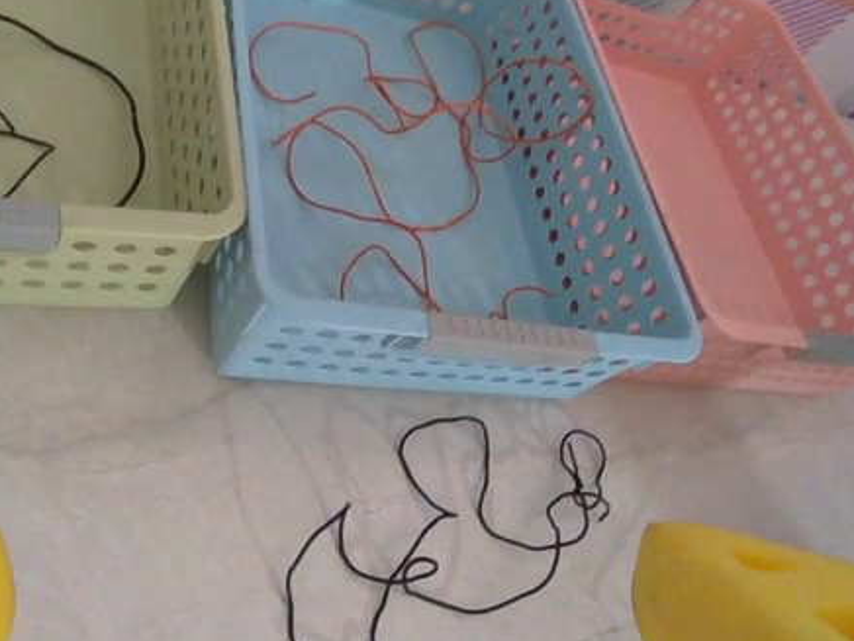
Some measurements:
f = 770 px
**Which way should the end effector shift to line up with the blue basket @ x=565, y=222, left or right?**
It's right for the blue basket @ x=565, y=222.

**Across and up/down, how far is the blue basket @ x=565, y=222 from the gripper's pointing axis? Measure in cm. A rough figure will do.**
Go 14 cm to the right and 9 cm down.

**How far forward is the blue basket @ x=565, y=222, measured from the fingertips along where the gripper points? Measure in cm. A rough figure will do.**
Roughly 32 cm ahead of the tips.

